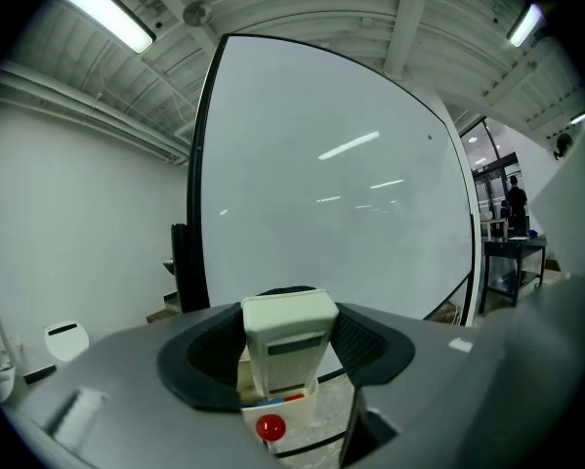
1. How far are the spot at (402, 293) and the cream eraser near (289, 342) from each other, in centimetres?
29.3 cm
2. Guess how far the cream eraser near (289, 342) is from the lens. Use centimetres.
7.5 cm
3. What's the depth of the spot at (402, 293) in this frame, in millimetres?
251 mm
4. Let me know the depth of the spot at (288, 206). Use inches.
8.7 in
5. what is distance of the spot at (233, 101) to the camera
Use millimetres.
201 mm
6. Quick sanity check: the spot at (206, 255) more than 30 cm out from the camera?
no
